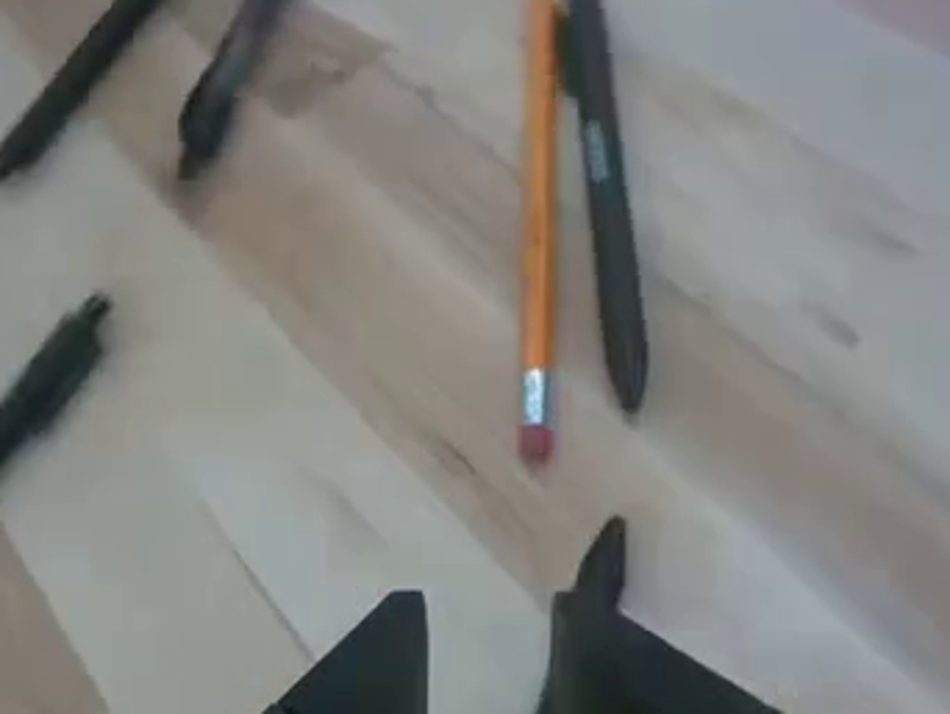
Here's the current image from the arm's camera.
**Which way is the orange pencil from the gripper, left or right?**
right

**Which way is the black pen at (70, 354) from the gripper, left or right?**
left

**Which way is the red eraser from the gripper, left or right?**
right

**After a 0.08 m push forward along its pointing axis, is the end effector still shy of the orange pencil? Answer yes or no.**
yes

